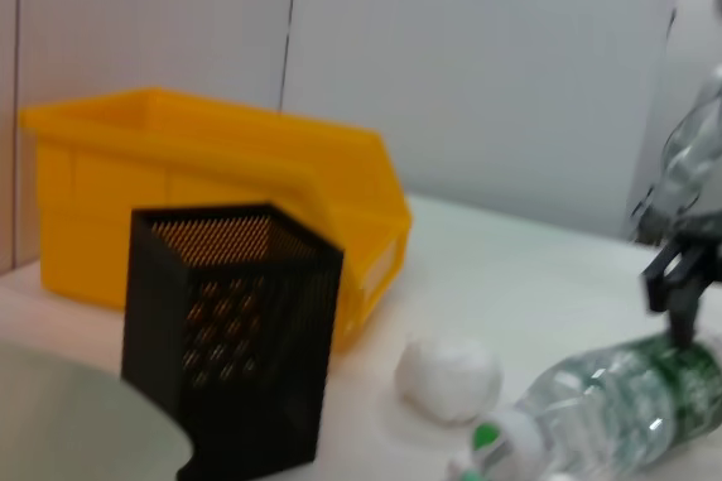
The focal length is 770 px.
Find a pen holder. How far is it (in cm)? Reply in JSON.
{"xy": [235, 328], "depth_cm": 31.7}
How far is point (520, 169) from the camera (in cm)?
85.5
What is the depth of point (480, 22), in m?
0.828
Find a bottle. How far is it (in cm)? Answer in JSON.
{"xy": [606, 417], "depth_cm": 36.2}
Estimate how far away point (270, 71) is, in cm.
85.7
